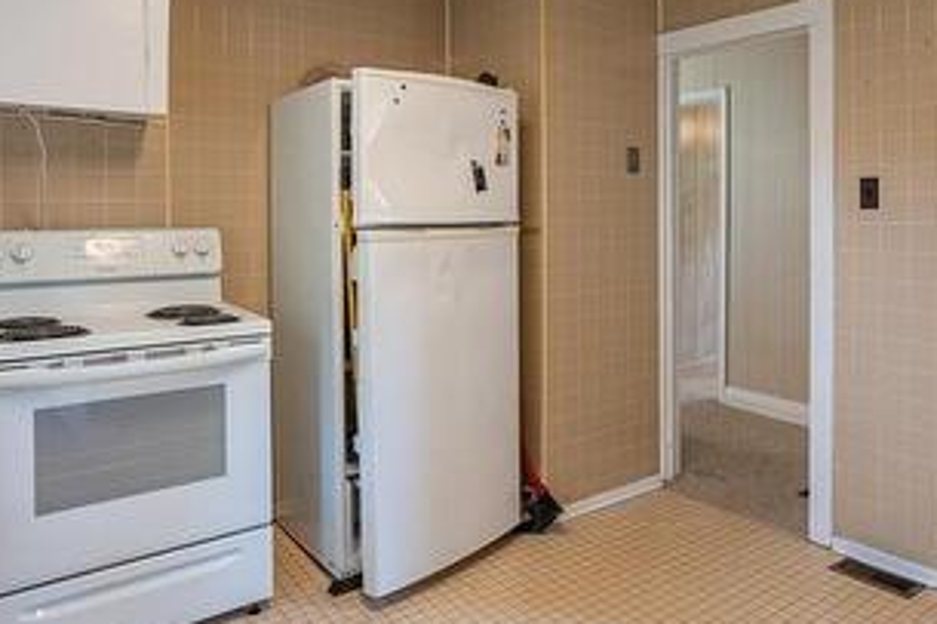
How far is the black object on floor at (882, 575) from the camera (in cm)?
230.7
